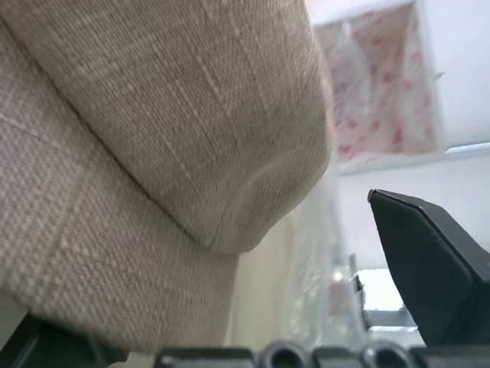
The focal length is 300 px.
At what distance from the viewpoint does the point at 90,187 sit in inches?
2.84

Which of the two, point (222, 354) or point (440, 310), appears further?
point (440, 310)

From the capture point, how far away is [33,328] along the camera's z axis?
58mm

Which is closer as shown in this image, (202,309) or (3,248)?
(3,248)

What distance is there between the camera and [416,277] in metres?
0.079

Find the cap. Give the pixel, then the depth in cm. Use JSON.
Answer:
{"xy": [153, 154], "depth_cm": 6.5}

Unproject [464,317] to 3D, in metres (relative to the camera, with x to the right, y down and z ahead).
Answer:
(0.052, 0.032, 0.071)

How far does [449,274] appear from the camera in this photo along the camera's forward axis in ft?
0.240

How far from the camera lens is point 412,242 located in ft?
0.268

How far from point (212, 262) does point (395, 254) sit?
0.176 ft

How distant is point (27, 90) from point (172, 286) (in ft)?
0.183

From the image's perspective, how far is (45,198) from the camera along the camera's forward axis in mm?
63

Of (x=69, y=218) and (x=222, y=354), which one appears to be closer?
(x=222, y=354)

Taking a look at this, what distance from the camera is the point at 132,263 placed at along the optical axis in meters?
0.073

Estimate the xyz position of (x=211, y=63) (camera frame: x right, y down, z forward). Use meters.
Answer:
(-0.007, -0.026, 0.063)

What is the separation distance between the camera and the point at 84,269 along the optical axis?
0.214 ft
